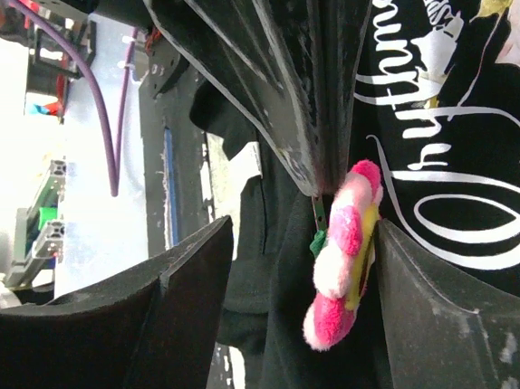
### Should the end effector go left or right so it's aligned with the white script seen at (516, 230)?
right

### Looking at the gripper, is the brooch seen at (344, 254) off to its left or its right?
right

